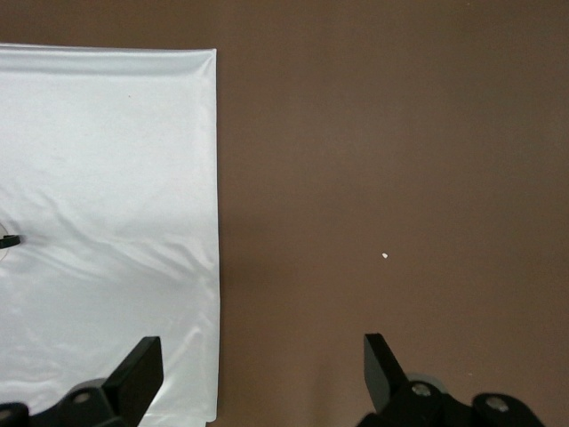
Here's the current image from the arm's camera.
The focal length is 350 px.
The photo places the point at (111, 71) at a depth of 22.7 inches.
Of the two, the point at (200, 173) and the point at (435, 413), the farther is the point at (200, 173).
As the crow flies, the point at (460, 215) to the point at (56, 186) is 28.5 inches.
The camera's distance to the point at (56, 186) comes out to 23.6 inches.
Measured from the camera, the point at (244, 242) is 24.4 inches away.
From the viewpoint of this photo, the point at (99, 71) is 22.7 inches away.
As far as I can tell, the point at (460, 215) is 24.6 inches from the camera.
Measured in 3D, the distance from the point at (200, 173) to the point at (99, 71) is 9.4 inches.
